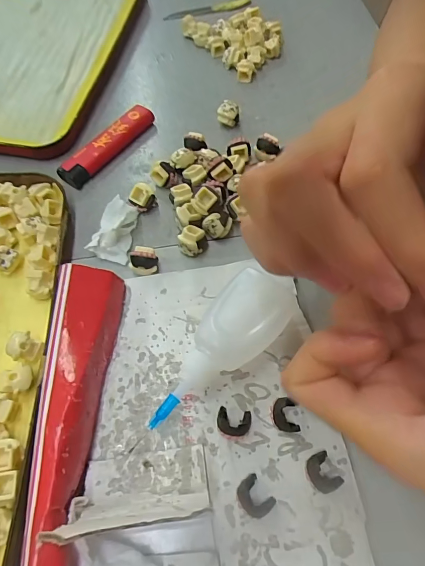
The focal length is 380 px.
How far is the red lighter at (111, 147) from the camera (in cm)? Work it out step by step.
Edges: (65, 181), (148, 108)
True span ~ 7.6 cm
Span in the image = sqrt((148 - 65)**2 + (181 - 108)**2) = 111 px
Distance = focal length * true span / span in the image = 380 * 7.6 / 111 = 26.0 cm
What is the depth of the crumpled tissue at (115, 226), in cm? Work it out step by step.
Edges: (131, 205), (103, 259)
True span ~ 3.7 cm
Span in the image = sqrt((131 - 103)**2 + (259 - 205)**2) = 61 px
Distance = focal length * true span / span in the image = 380 * 3.7 / 61 = 23.0 cm
